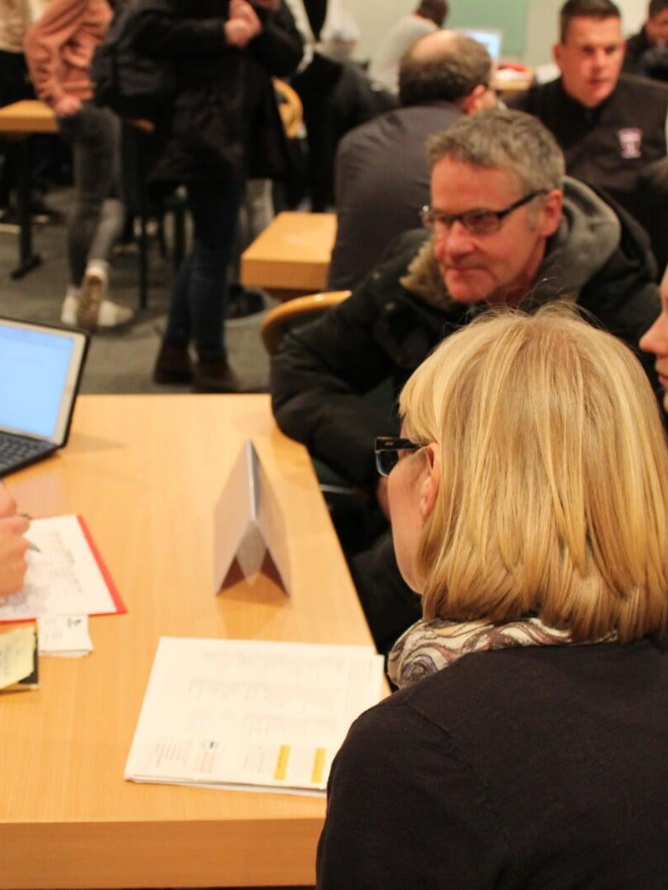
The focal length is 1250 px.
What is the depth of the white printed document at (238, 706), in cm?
140.4
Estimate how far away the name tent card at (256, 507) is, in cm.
169.3
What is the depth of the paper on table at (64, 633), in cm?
155.5
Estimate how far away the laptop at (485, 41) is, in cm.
800.8
